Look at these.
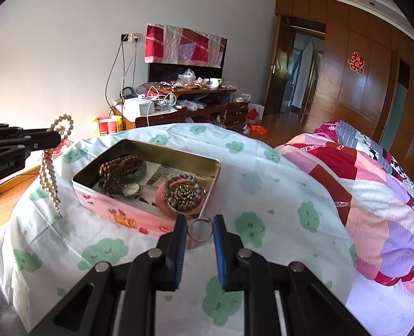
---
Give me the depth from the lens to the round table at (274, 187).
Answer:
0.32 m.
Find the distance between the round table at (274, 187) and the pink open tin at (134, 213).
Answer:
0.25 m.
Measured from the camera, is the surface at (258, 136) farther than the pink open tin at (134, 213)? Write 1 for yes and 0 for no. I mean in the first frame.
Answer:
1
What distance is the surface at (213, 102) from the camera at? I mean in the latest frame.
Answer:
1.71 m.
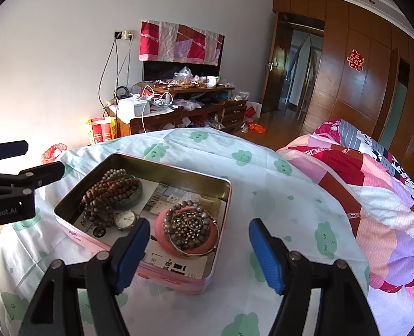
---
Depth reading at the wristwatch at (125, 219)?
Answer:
0.20 m.
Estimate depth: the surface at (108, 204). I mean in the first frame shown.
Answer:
0.19 m.
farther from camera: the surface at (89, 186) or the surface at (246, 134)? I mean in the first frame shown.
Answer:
The surface at (246, 134).
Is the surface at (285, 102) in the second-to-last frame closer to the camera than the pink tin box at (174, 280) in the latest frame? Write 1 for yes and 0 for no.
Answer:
0
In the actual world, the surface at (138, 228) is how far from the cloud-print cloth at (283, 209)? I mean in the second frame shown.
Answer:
0.24 m.
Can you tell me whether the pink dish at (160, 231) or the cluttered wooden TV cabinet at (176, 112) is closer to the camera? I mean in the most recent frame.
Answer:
The pink dish.
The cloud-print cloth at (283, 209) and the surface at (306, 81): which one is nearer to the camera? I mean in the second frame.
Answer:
The cloud-print cloth at (283, 209).
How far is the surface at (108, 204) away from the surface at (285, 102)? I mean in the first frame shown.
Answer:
4.44 m.
